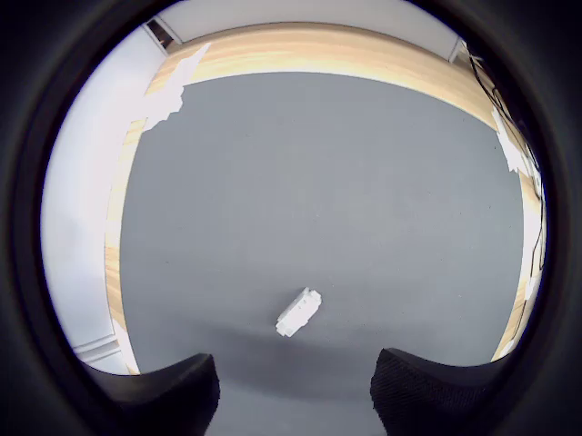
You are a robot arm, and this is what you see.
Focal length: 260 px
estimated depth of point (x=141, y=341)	0.162 m.
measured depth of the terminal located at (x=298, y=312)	0.125 m.
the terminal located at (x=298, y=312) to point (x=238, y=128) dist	0.125 m.
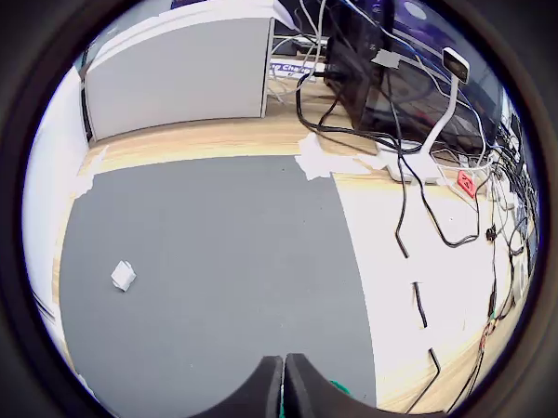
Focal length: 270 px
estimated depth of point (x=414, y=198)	0.312 m.
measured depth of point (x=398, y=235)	0.271 m.
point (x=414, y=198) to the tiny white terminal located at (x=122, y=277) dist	0.363 m.
